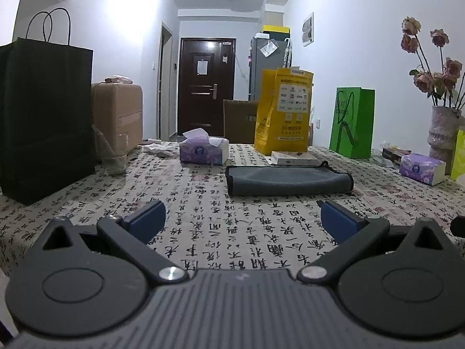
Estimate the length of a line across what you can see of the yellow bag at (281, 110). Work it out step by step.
Physical size ≈ 19.1 cm
Endpoints: (257, 109), (309, 113)
Apparent size = √((309 - 257)² + (113 - 109)²) = 52 px
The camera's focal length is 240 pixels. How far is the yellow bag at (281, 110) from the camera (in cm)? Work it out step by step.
Depth = focal length × physical size / apparent size = 240 × 19.1 / 52 = 88.2 cm
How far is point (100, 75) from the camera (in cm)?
269.1
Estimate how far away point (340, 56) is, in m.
1.776
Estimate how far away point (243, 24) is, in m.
4.725
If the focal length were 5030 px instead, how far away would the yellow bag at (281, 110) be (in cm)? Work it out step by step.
Depth = focal length × physical size / apparent size = 5030 × 19.1 / 52 = 1847.6 cm
